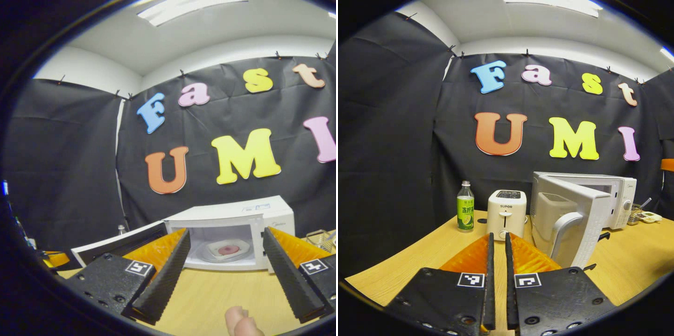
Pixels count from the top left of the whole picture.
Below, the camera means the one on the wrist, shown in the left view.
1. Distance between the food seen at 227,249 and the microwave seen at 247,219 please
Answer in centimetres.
Roughly 25.2 centimeters.
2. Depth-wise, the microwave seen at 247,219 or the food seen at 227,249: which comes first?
The microwave.
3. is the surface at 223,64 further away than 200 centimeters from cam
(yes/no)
No.
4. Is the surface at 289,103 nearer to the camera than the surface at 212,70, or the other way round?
The surface at 289,103.
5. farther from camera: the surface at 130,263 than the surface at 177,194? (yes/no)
No.
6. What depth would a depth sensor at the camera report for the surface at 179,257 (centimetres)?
Roughly 10.6 centimeters.
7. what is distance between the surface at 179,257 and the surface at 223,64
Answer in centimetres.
Roughly 134.1 centimeters.
